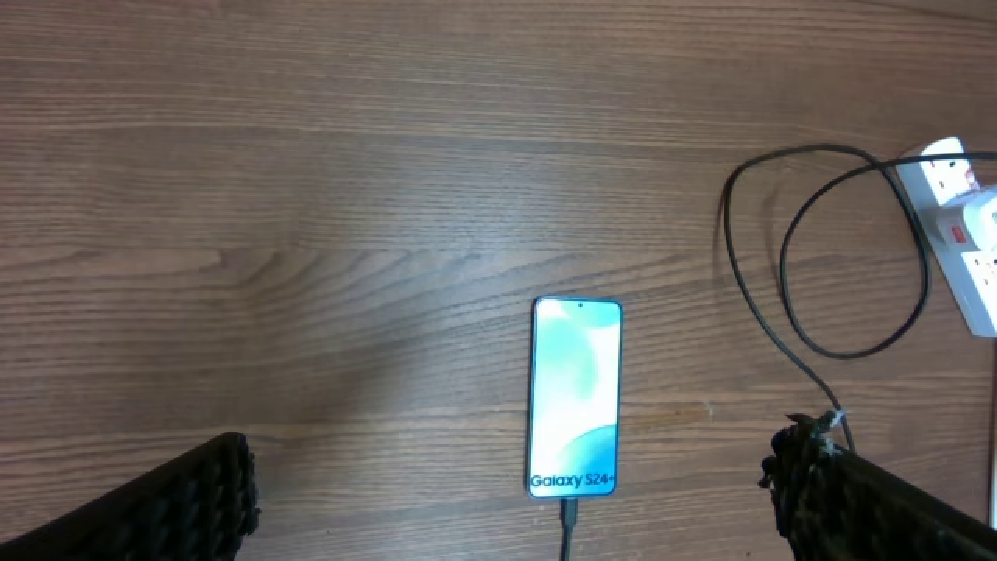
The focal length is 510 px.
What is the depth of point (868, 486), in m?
0.07
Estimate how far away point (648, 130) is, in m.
0.44
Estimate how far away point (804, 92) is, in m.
0.48
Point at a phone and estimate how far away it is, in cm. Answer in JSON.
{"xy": [577, 321], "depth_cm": 40.7}
